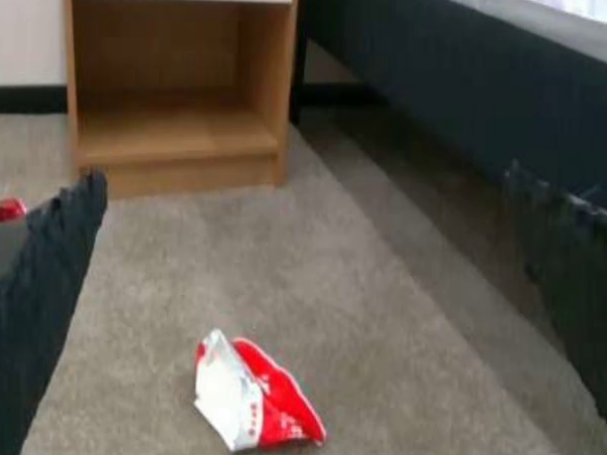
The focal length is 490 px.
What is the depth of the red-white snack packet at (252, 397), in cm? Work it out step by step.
Real span ≈ 10.0 cm
Endpoints: (214, 427), (287, 371)
Span in pixels = √((287 − 214)² + (427 − 371)²) = 92 px
Distance = focal length × real span ÷ span in pixels = 490 × 10.0 ÷ 92 = 53.3 cm
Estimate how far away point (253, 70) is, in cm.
105.4
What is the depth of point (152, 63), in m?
1.121
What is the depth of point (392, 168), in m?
1.114
